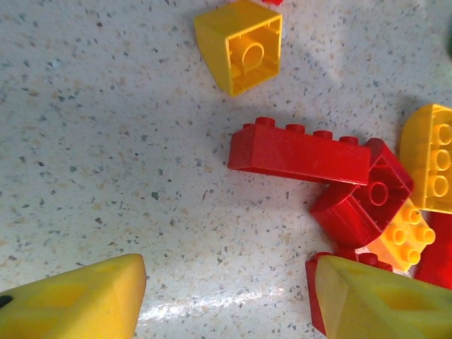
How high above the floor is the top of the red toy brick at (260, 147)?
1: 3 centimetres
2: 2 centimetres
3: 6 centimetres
1
